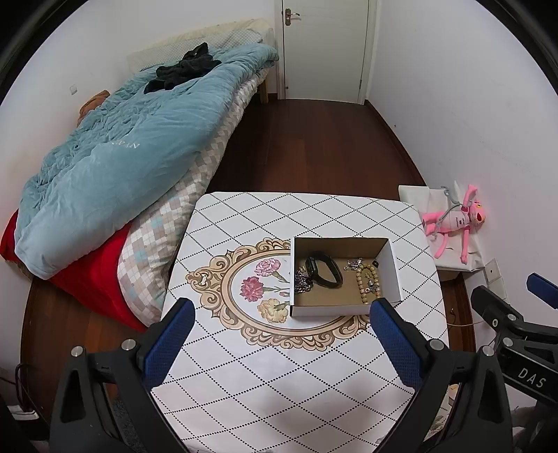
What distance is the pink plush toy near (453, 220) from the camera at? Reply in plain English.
The estimated depth of the pink plush toy near (453, 220) from the camera is 666 mm.
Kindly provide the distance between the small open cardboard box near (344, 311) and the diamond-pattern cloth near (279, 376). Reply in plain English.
Going straight from the small open cardboard box near (344, 311) to the diamond-pattern cloth near (279, 376) covers 149 mm.
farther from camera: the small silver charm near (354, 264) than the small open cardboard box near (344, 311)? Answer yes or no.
yes
